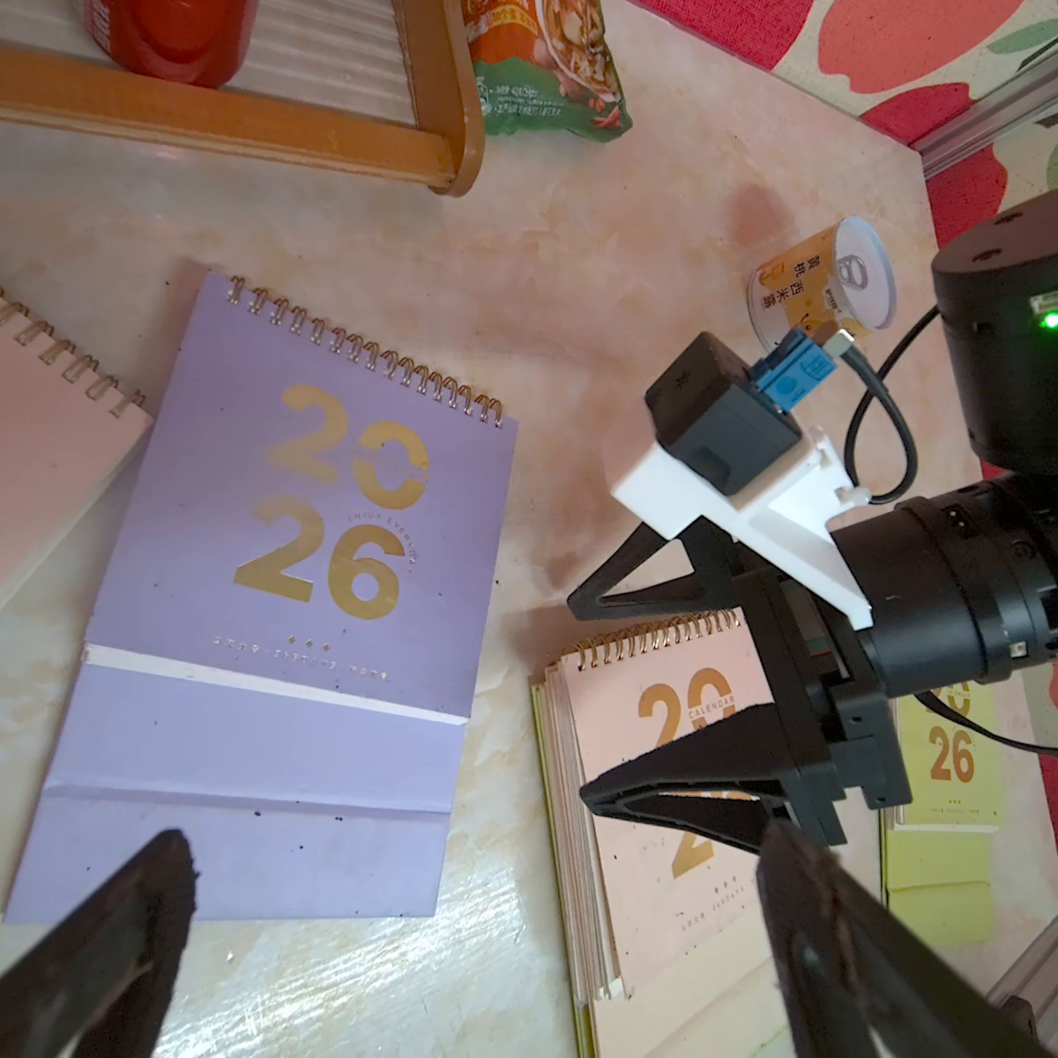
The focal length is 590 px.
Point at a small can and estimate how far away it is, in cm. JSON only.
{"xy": [822, 288], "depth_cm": 38.6}
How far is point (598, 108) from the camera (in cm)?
33.7
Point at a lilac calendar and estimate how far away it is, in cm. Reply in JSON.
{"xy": [269, 711], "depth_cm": 22.5}
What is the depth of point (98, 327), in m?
0.219
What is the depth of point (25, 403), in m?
0.193
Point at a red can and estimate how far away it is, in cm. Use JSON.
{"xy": [163, 38], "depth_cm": 21.0}
